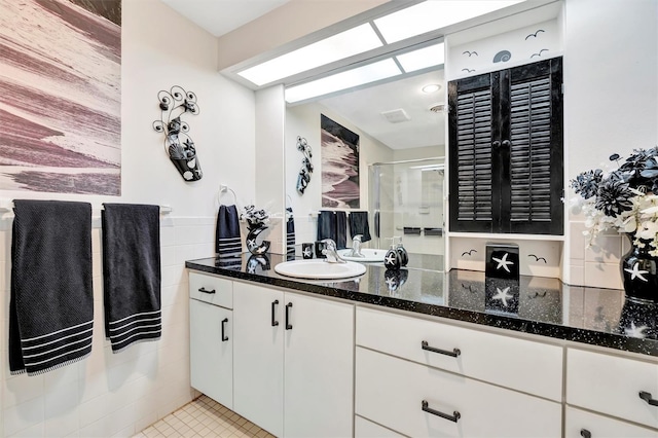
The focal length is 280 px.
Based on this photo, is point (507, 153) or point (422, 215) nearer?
point (507, 153)

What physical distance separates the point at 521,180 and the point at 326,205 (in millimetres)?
1146

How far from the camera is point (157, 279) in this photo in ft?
4.94

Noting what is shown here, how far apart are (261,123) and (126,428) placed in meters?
2.03

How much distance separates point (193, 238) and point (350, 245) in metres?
1.00

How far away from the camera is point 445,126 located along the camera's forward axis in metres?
1.47

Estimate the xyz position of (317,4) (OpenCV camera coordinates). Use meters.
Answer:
(-0.06, -1.16, 1.52)

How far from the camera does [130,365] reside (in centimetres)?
150

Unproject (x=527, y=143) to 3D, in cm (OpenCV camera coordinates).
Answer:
(91, -34, 128)

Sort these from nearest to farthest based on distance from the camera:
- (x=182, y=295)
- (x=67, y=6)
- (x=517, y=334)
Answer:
1. (x=517, y=334)
2. (x=67, y=6)
3. (x=182, y=295)

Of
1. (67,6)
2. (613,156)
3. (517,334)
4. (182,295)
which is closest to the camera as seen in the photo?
(517,334)

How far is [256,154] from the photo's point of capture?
2.18m

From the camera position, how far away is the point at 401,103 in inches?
66.8

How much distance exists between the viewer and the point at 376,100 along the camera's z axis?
1.79 meters

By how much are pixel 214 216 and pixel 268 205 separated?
0.40 meters

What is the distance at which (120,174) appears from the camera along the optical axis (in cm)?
144

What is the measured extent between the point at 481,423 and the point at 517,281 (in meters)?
0.65

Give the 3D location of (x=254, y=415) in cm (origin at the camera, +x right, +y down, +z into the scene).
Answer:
(-38, 99, 142)

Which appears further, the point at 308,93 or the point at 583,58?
the point at 308,93

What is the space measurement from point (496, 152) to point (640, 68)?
55 cm

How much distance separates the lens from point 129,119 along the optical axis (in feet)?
4.87

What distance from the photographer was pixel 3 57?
1.09m

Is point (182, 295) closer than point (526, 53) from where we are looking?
No
